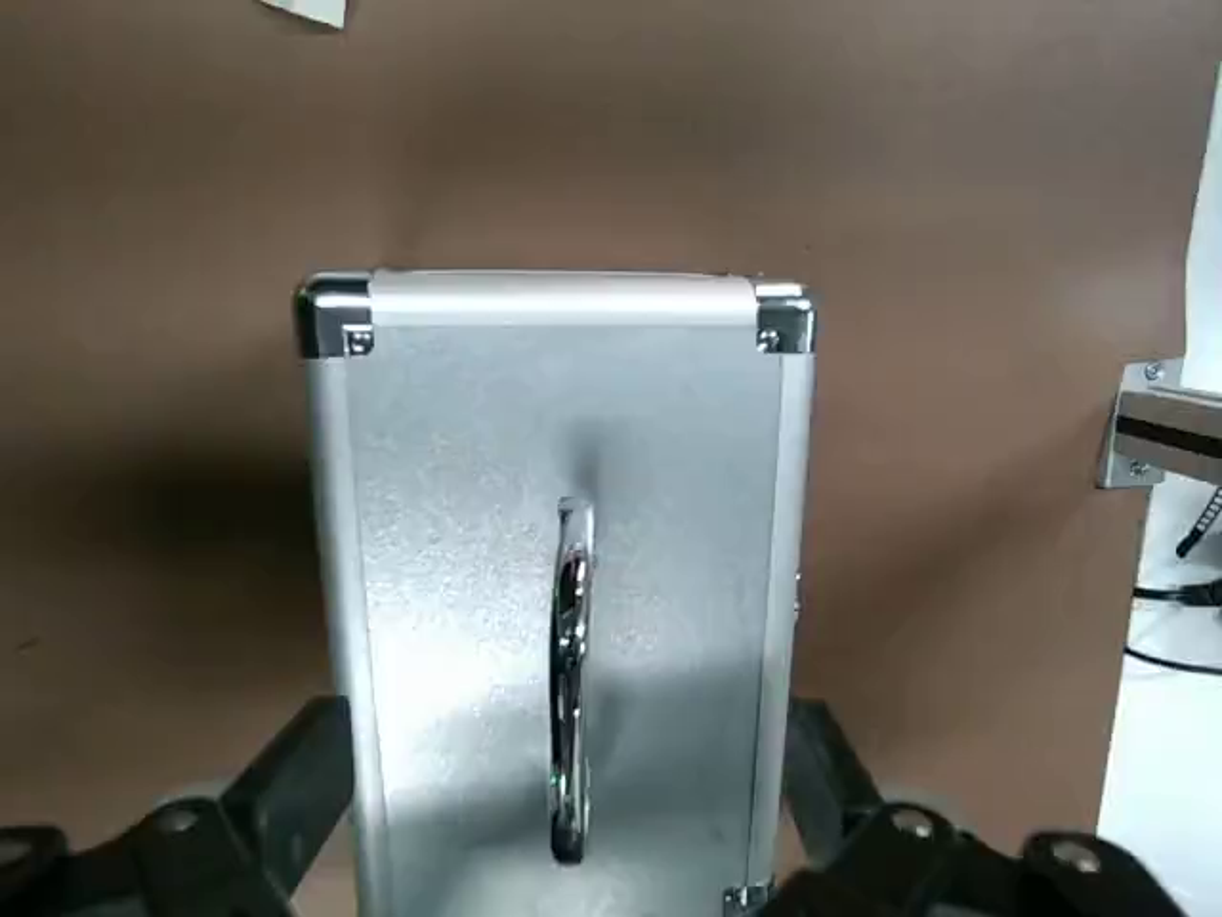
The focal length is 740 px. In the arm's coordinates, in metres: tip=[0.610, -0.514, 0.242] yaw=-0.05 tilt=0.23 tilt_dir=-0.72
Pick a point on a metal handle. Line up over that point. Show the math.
Metal handle: pixel (575, 554)
Going straight down, the gripper lands at: (548, 576)
Error right in the picture ≈ 0.009 m
Error up in the picture ≈ 0.006 m
Picture right, in the arm's axes = (cos(yaw), sin(yaw)) = (cos(-0.05), sin(-0.05)) = (0.999, -0.050)
Picture up, in the arm's axes = (-sin(yaw), cos(yaw)) = (0.050, 0.999)
Move = error right · picture right + error up · picture up = 0.009 · (0.999, -0.050) + 0.006 · (0.050, 0.999) = (0.009, 0.006) m
Target = tip + move = (0.610, -0.514) + (0.009, 0.006) = (0.619, -0.508) m
Distance to move = √(0.009² + 0.006²) = 0.011 m
Already lined up (within 0.02 m)? 0.011 < 0.02, so yes
